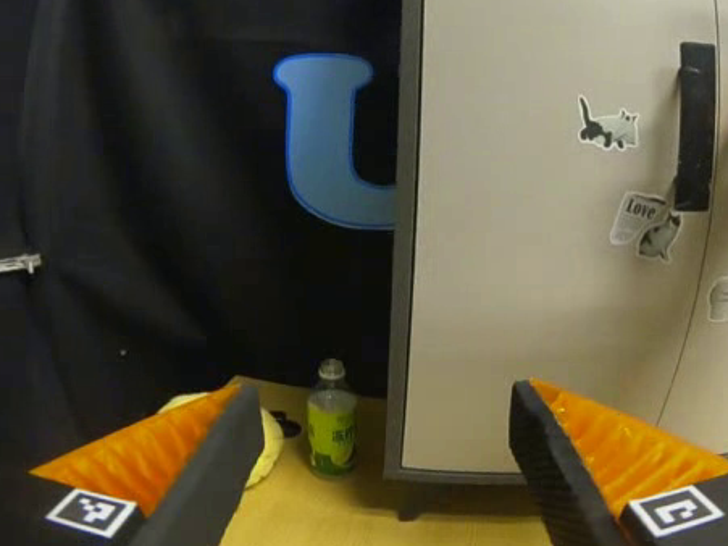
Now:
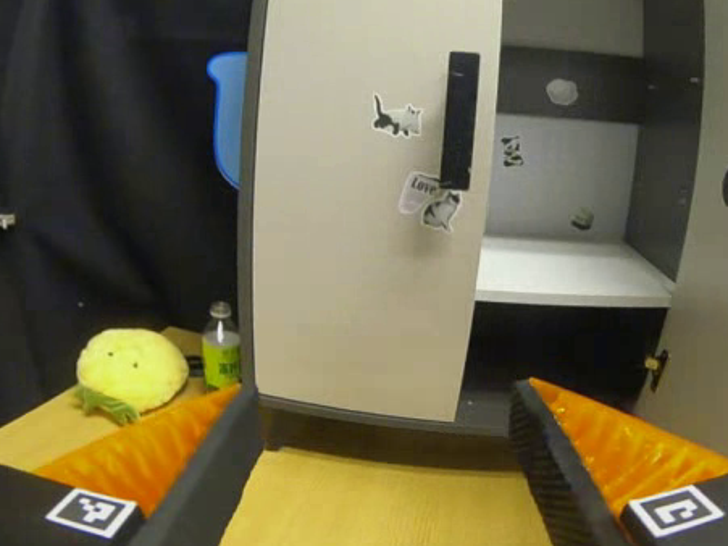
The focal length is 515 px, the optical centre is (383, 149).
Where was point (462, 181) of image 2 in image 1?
[699, 201]
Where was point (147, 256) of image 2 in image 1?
[201, 294]
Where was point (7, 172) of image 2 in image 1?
[28, 203]
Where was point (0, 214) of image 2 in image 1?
[24, 254]
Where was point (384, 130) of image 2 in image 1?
[591, 139]
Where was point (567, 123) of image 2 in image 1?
hidden
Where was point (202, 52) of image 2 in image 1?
[266, 55]
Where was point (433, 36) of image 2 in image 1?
[638, 22]
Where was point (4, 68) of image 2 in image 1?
[19, 79]
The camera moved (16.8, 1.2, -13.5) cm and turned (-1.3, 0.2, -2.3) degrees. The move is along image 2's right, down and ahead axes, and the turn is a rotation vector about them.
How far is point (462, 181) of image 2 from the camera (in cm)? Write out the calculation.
Same point in image 1: (699, 201)
Lens distortion: too large to triangulate
Depth by eye ≈ 48.7 cm
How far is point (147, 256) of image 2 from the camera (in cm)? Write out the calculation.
Same point in image 1: (201, 294)
Lens distortion: too large to triangulate
Depth by eye ≈ 102.1 cm
